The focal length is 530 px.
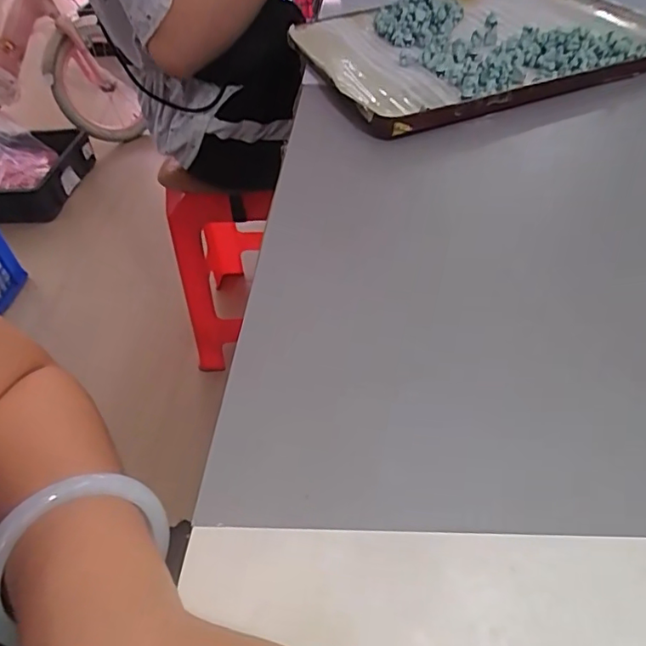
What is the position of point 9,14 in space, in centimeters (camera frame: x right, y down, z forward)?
(-116.7, -115.2, 207.0)

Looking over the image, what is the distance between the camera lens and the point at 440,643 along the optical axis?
167mm

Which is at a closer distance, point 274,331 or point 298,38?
point 298,38

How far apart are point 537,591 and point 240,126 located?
0.812m

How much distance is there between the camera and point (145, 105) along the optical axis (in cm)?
89.4

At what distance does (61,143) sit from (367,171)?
2.002 metres

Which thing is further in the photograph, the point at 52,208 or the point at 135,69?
the point at 52,208

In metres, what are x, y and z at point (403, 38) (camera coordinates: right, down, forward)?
(0.077, -0.270, 0.509)

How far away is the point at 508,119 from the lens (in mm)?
413

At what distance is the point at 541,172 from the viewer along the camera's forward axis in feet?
1.369

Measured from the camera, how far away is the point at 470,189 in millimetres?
431

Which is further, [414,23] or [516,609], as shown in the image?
[414,23]

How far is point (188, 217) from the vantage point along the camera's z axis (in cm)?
105.2

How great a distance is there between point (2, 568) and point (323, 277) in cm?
45.0

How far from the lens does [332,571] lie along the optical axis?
7.41 inches

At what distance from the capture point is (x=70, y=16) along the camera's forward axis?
201.2cm

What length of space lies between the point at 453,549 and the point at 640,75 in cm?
44.7

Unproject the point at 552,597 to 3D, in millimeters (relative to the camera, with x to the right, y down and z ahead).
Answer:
(79, 94, 173)

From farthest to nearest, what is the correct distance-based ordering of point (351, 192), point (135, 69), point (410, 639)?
point (135, 69)
point (351, 192)
point (410, 639)

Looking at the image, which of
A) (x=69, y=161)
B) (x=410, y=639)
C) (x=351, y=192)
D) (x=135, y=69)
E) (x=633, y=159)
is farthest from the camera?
(x=69, y=161)

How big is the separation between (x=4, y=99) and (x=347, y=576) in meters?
2.620

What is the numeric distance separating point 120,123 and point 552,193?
223.8cm

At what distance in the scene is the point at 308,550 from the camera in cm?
19.4
